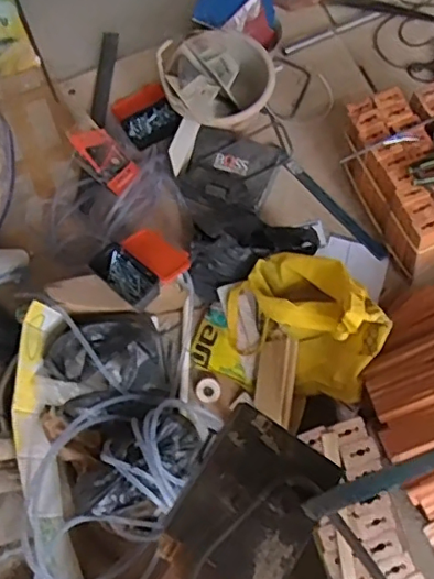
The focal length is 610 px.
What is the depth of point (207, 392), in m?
1.321
